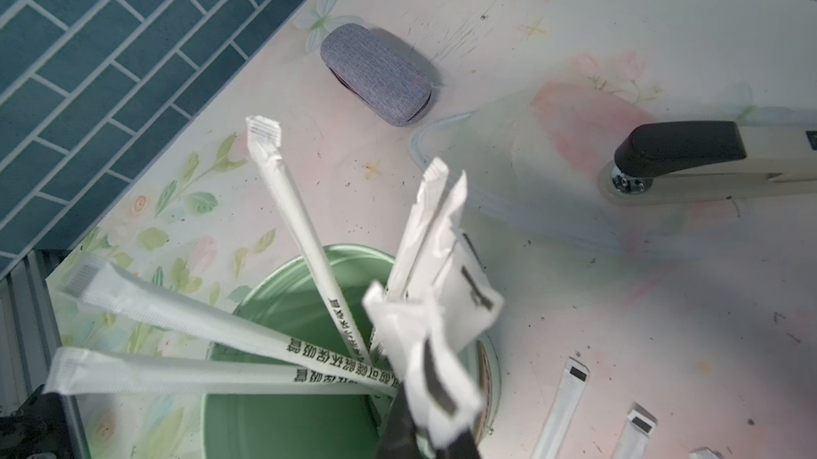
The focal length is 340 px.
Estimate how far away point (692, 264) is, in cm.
24.0
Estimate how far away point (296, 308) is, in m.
0.162
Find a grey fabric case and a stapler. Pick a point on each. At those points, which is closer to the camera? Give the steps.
Grey fabric case: at (377, 76), depth ≈ 35.0 cm
Stapler: at (746, 160), depth ≈ 21.1 cm
Comparison: 21.1 < 35.0
Closer to the camera: stapler
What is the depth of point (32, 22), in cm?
36.8
